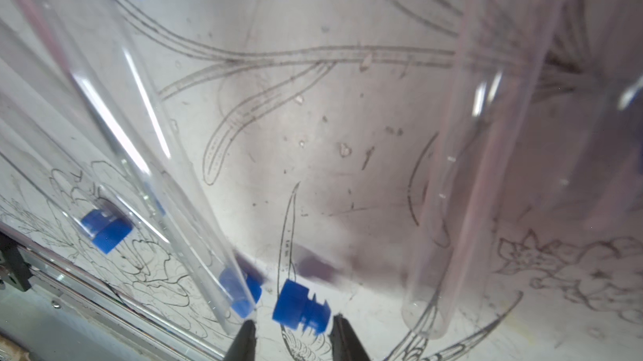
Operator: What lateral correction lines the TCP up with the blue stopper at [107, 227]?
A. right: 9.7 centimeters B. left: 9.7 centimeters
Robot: B
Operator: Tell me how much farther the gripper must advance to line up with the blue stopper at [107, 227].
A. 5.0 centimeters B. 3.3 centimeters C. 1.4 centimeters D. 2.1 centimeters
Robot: A
